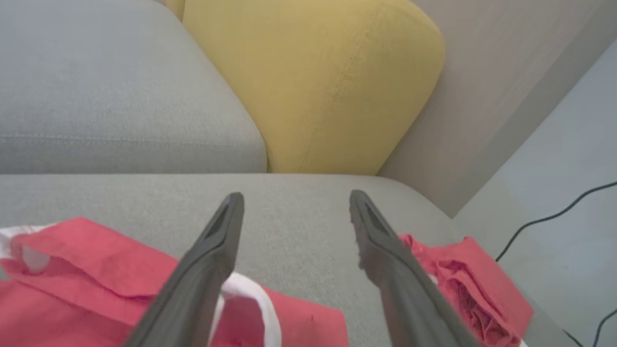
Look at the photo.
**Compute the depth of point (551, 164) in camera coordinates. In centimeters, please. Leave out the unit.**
69.6

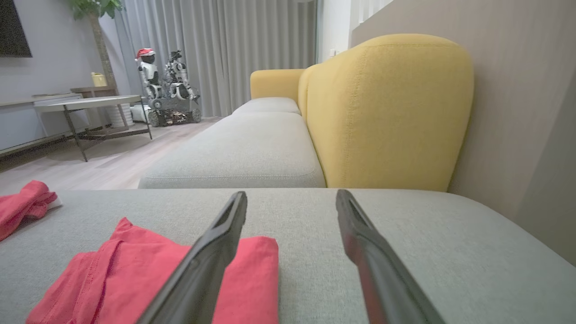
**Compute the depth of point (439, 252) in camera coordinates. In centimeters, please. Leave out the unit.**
28.3

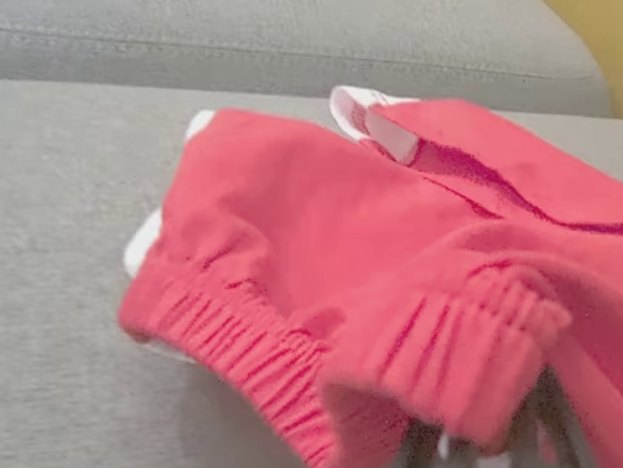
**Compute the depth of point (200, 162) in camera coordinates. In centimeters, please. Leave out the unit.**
21.7

